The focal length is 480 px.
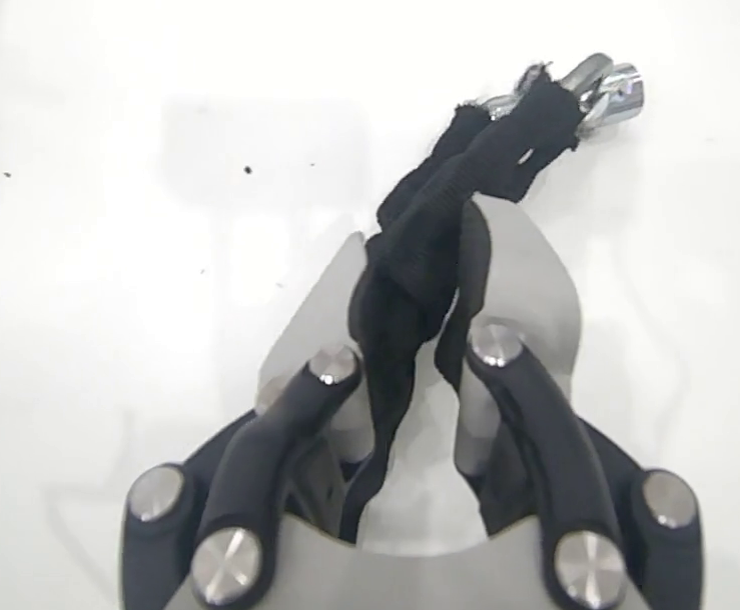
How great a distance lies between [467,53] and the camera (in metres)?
0.154

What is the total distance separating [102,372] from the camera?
7.12 inches

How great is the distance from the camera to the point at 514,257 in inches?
3.67

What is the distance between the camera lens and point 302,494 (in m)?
0.082

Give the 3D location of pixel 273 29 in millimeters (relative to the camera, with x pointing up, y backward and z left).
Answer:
(95, -158, 34)

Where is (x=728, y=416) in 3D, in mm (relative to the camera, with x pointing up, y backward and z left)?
(-41, -165, -130)

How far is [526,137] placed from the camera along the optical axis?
0.399 ft

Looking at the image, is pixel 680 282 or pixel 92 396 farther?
pixel 92 396

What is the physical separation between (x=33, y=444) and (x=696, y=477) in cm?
24.2

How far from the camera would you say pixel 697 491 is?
6.71 inches

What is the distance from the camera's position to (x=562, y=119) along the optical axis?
123 millimetres

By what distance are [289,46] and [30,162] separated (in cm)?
10.1

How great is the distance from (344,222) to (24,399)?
13.3cm

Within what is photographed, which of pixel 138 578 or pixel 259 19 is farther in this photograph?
pixel 259 19

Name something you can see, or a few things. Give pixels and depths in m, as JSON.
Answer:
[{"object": "lock", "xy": [479, 159], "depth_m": 0.121}]

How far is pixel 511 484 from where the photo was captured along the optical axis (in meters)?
0.076

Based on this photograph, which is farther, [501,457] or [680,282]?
[680,282]

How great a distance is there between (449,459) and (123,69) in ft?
0.588
